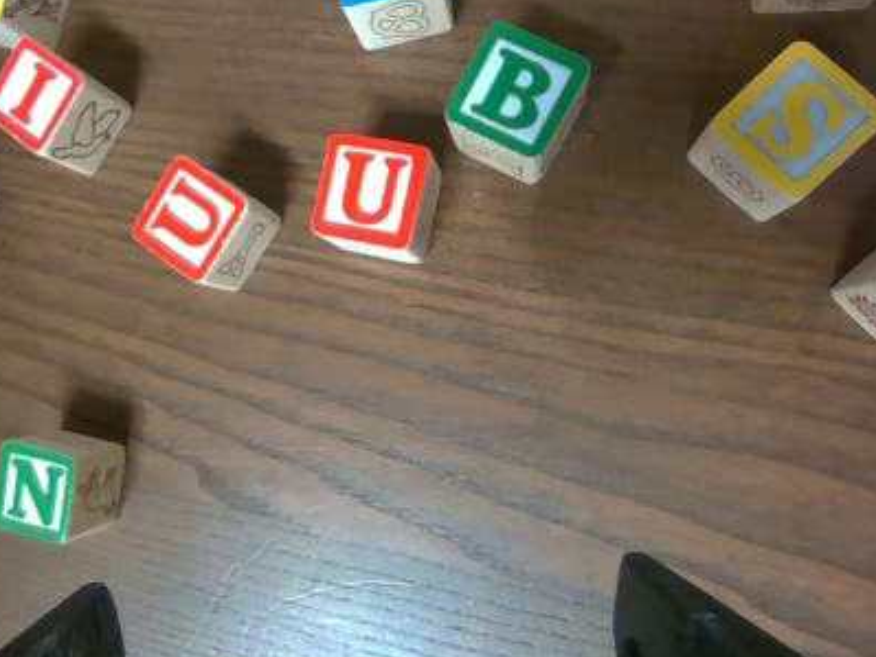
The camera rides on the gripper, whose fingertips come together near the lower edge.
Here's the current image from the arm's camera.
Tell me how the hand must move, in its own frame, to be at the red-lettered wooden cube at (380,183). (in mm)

9 millimetres to the right, then 35 millimetres up, then 135 millimetres forward

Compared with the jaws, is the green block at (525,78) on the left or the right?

right

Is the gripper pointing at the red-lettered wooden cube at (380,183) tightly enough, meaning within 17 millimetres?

no

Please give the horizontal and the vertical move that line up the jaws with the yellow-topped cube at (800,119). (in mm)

113 millimetres to the right, then 55 millimetres up

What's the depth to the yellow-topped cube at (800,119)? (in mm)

176 millimetres

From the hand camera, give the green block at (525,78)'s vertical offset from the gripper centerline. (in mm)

63 millimetres up

